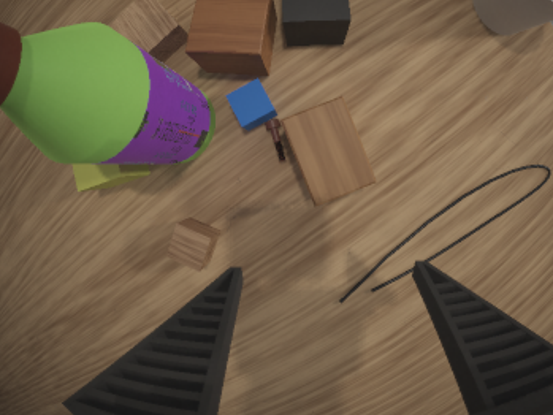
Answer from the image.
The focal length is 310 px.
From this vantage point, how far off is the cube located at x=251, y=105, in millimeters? ~207 mm
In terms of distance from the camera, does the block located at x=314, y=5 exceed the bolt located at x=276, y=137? No
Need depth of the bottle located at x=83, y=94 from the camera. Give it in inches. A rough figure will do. ~4 in
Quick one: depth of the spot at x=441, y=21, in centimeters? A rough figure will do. ~21 cm
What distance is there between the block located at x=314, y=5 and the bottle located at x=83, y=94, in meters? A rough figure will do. ~0.16 m
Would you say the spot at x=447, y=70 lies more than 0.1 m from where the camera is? Yes
